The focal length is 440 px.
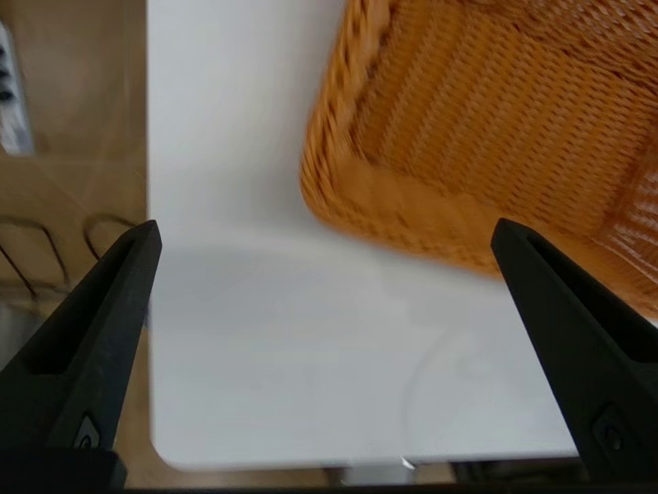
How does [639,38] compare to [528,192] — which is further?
[528,192]

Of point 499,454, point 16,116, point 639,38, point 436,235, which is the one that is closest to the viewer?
point 436,235

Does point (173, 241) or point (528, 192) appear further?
point (528, 192)

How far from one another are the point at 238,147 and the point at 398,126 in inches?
4.68

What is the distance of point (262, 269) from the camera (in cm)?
34.0

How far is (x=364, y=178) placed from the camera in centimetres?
31.9

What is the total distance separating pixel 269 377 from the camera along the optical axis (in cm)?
36.3

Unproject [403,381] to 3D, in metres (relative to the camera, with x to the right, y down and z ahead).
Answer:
(0.064, 0.117, 0.390)

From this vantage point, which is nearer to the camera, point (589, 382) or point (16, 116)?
point (589, 382)

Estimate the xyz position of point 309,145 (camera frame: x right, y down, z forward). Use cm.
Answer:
(-1.1, -5.5, 24.1)

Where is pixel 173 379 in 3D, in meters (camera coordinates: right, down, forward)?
(-0.125, 0.106, 0.345)

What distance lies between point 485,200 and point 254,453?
0.943 feet

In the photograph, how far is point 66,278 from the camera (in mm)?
995

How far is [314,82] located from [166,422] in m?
0.291

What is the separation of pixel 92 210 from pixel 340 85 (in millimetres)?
920

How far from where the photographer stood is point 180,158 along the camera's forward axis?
0.309m

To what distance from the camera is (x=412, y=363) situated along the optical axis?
1.272 ft

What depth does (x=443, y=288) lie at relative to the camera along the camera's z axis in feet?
1.235

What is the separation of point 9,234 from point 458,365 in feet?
3.333

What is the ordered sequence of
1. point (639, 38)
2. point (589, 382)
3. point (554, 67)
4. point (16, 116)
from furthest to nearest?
point (16, 116) → point (554, 67) → point (639, 38) → point (589, 382)

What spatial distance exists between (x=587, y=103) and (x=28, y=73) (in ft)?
3.322

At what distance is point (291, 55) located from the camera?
30.9cm

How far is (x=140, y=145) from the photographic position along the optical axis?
38.27 inches
